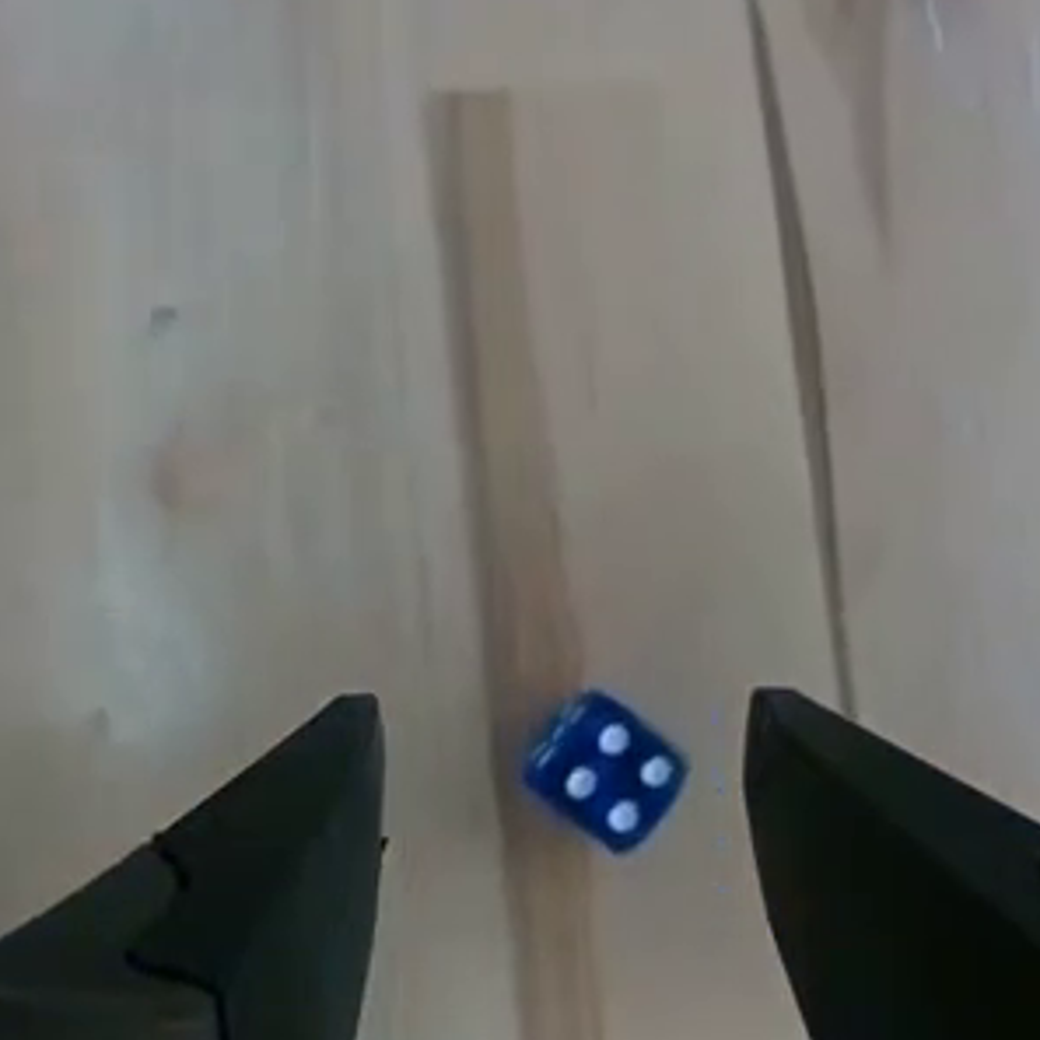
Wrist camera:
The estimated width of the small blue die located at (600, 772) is 1.8 centimetres.
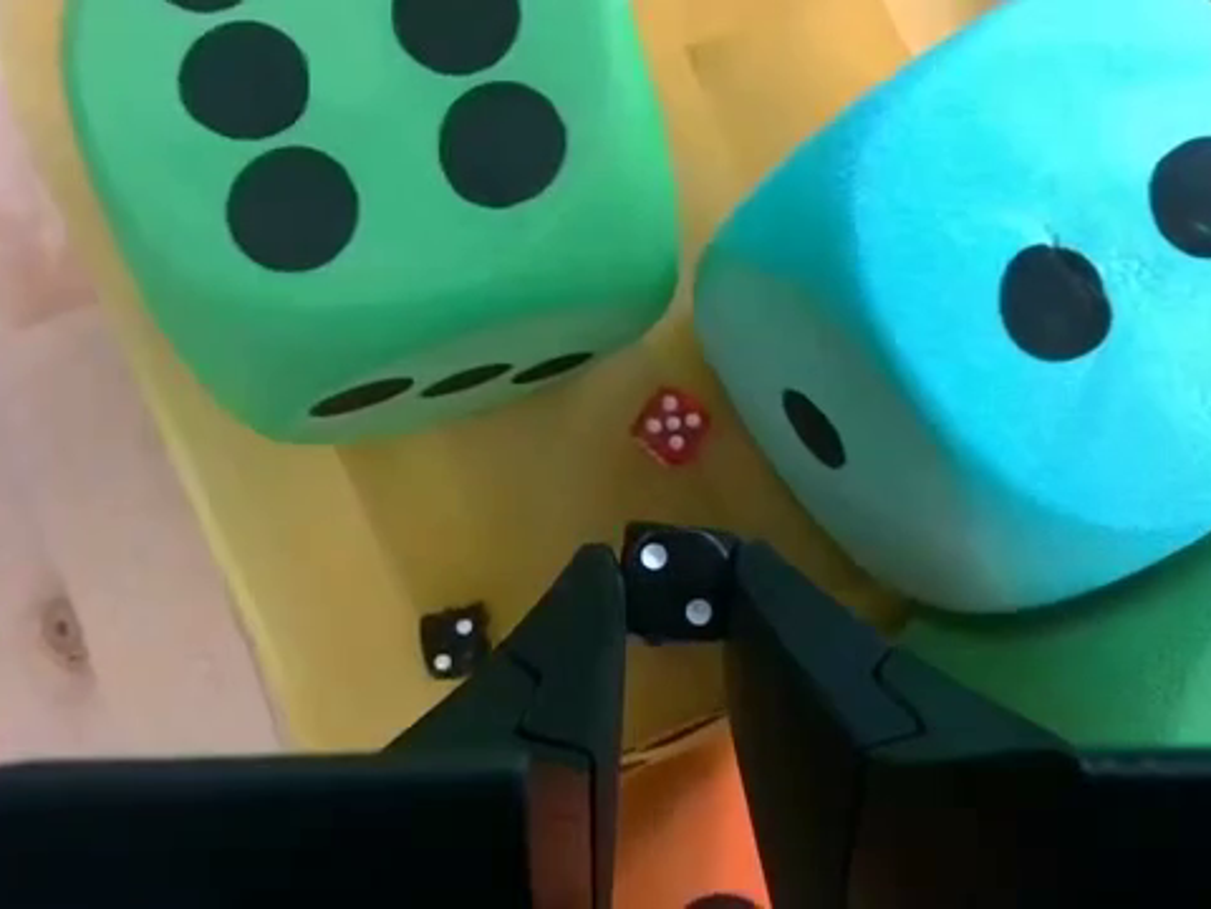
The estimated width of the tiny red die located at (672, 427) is 1.6 centimetres.
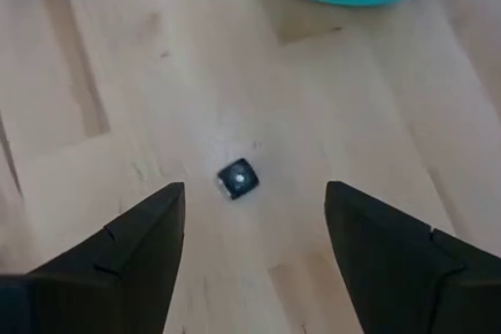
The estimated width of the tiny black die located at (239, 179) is 1.5 centimetres.
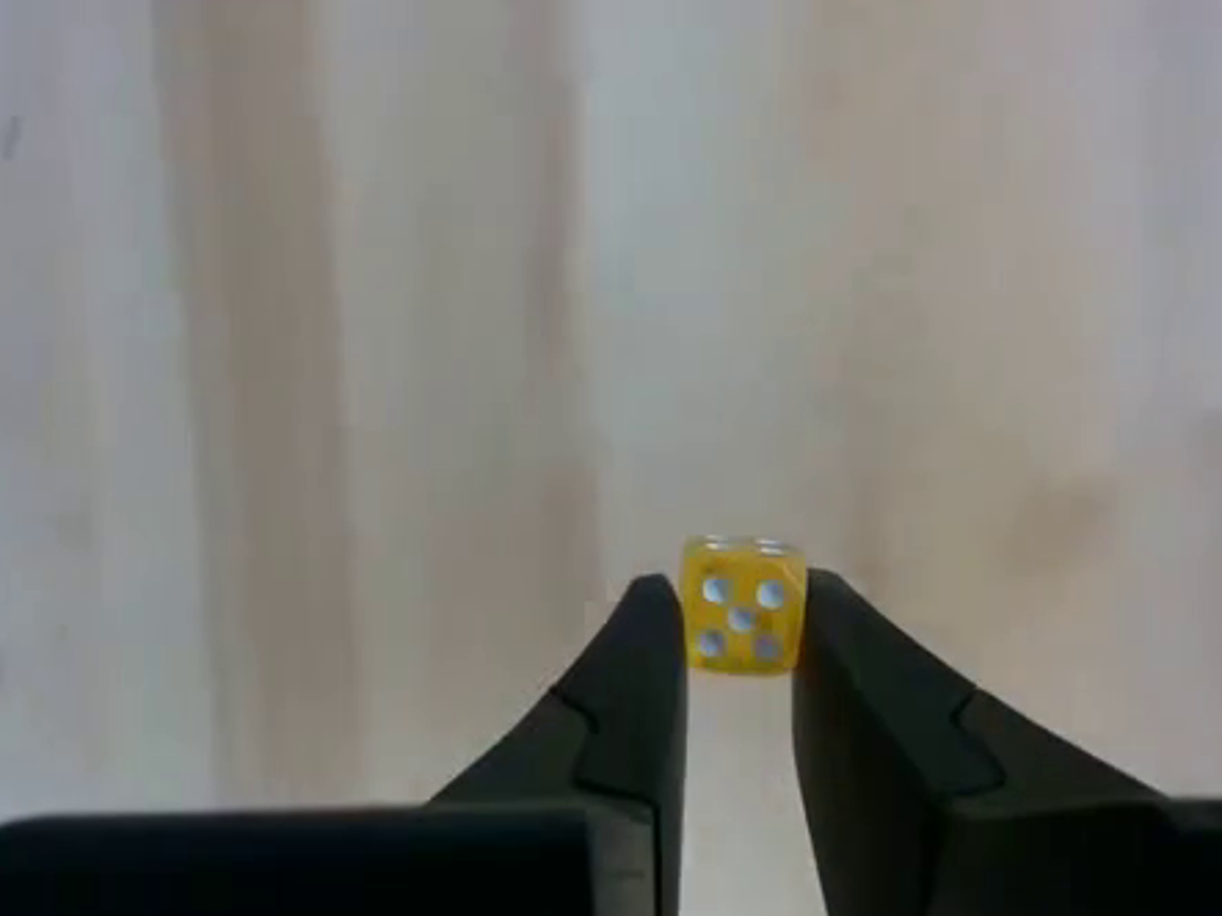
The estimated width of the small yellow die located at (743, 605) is 1.3 centimetres.
